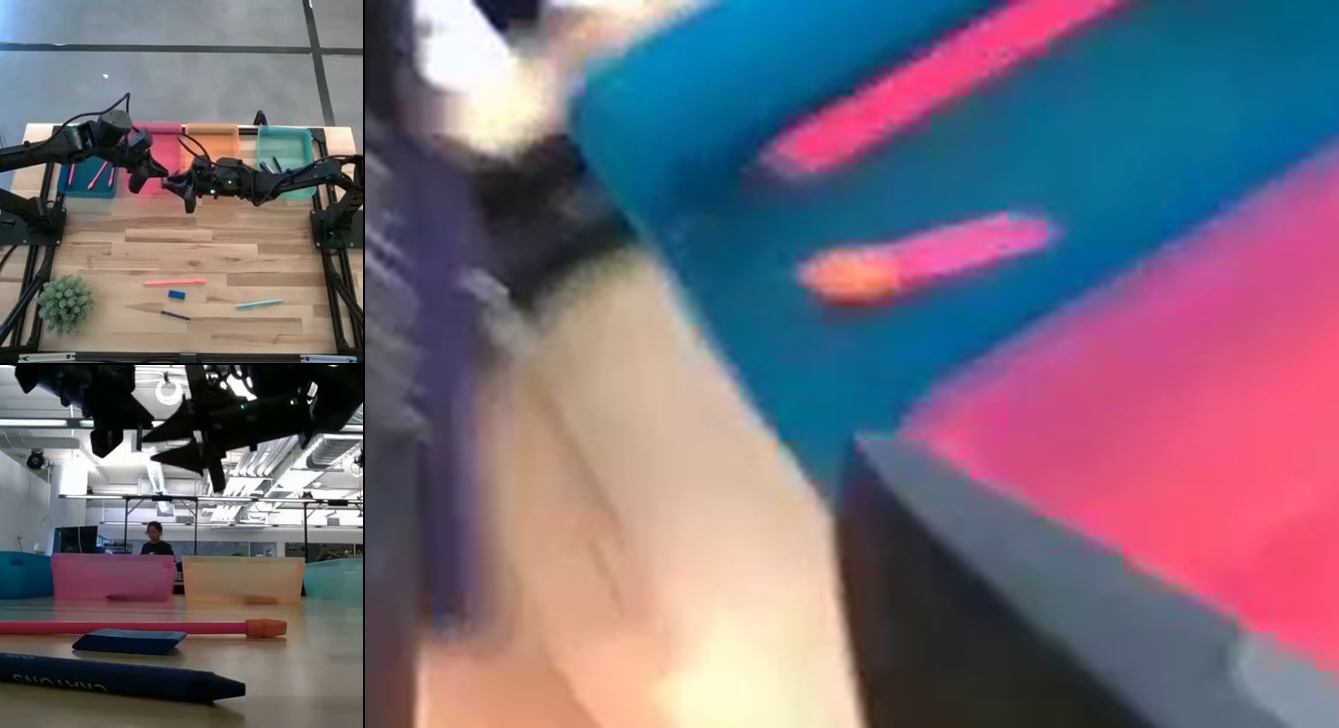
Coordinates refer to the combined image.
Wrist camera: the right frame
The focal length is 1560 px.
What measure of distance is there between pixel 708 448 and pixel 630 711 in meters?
0.086

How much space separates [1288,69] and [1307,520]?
164 millimetres

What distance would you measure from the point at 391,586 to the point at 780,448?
34.1cm

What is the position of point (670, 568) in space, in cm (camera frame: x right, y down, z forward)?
(-4.9, 5.3, 40.8)

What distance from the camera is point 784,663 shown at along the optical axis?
0.374 metres

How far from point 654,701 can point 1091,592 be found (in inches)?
11.99

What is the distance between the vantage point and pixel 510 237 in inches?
20.97

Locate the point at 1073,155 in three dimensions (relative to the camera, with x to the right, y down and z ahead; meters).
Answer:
(0.061, -0.062, 0.477)

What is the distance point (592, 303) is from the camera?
1.672 feet

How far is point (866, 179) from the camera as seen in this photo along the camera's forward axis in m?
0.501

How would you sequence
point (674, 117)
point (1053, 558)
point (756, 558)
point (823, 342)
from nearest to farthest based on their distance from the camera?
point (1053, 558) < point (756, 558) < point (823, 342) < point (674, 117)

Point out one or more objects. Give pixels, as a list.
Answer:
- crayon (439,366)

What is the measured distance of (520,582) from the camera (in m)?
0.423

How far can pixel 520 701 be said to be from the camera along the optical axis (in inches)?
15.38

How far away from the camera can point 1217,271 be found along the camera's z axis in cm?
33.0

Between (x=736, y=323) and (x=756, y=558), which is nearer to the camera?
(x=756, y=558)

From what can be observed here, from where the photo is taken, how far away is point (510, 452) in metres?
0.465

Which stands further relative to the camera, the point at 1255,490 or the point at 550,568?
the point at 550,568
